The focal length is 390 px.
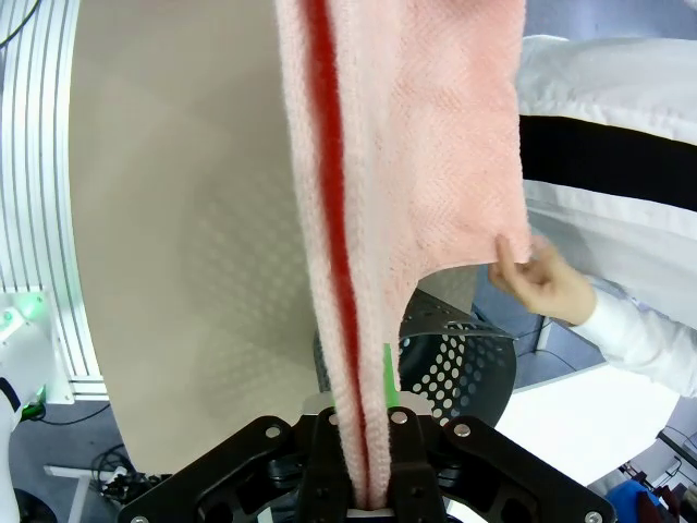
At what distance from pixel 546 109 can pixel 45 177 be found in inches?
29.96

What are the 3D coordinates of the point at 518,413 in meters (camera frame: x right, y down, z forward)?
(0.383, 0.329, 0.797)

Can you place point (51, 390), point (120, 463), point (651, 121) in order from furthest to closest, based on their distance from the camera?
point (120, 463) → point (51, 390) → point (651, 121)

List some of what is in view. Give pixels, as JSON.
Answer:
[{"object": "towel", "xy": [403, 143]}]

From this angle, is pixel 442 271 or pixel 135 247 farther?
pixel 442 271

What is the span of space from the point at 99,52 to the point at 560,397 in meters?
1.106

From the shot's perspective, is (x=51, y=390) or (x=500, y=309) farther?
(x=500, y=309)

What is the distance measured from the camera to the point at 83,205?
1.375ft

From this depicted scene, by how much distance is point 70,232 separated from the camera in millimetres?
542

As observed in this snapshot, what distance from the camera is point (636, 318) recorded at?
41.8 centimetres

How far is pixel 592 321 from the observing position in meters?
0.413

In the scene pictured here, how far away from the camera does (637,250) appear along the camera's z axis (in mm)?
365

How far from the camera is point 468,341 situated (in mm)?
528

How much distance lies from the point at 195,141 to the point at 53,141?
0.995 ft

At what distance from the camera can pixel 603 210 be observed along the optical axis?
15.13 inches

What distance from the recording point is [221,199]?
47.3 centimetres

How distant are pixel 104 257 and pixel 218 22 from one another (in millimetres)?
333

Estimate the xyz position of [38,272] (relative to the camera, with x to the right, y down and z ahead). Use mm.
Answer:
(-548, 8, 540)
